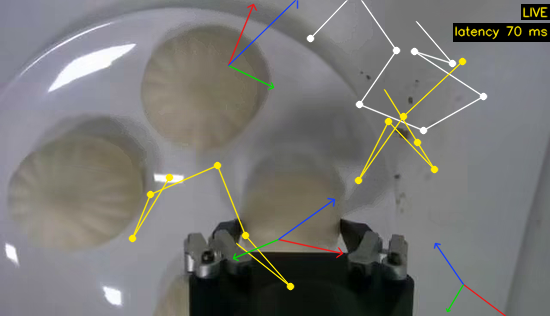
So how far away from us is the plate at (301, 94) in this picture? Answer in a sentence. The plate at (301, 94) sits 222 mm from the camera.
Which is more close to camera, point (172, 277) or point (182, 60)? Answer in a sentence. Between point (182, 60) and point (172, 277), the nearer to the camera turns out to be point (182, 60).
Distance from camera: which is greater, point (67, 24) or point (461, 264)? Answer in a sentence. Of the two, point (67, 24) and point (461, 264), the farther is point (461, 264).
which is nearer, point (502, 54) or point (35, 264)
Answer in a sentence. Looking at point (502, 54) and point (35, 264), the camera sits closer to point (35, 264).
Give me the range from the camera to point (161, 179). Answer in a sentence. From the viewpoint of this photo, point (161, 179) is 227 mm away.
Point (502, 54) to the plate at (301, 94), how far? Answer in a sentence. distance from point (502, 54) to the plate at (301, 94) is roughly 195 mm
